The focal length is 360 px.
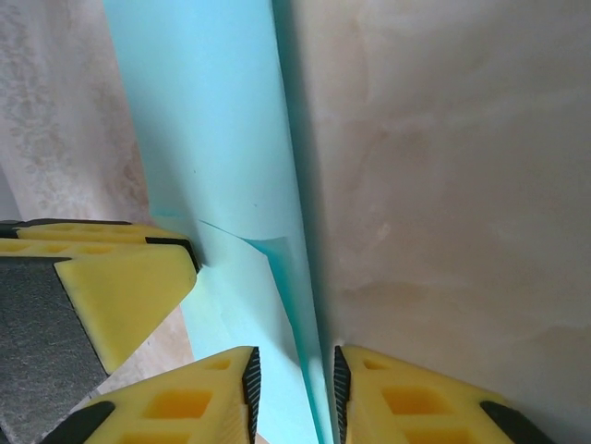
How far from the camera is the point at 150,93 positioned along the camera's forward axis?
0.122 m

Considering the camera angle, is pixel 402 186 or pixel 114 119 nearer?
pixel 402 186

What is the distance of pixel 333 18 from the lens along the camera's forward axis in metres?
0.065

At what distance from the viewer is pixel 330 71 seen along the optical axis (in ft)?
0.228

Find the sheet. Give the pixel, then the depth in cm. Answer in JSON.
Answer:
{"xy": [212, 139], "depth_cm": 10.2}

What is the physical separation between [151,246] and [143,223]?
0.190 feet

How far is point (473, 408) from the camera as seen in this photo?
0.199 ft

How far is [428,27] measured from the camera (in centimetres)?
5.4

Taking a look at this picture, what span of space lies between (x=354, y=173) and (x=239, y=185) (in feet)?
0.125

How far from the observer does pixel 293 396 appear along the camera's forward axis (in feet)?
0.377

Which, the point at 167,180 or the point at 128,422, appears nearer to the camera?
the point at 128,422

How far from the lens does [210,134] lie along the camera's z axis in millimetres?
103

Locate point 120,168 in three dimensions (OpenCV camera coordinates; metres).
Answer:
(-0.082, -0.027, 0.169)

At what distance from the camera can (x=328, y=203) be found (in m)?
0.081

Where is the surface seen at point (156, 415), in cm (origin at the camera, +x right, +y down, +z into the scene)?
(-2.6, 3.5, 6.7)

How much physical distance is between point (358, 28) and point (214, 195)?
0.214 feet

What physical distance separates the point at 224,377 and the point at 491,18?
0.075 meters

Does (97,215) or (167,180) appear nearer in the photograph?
(167,180)
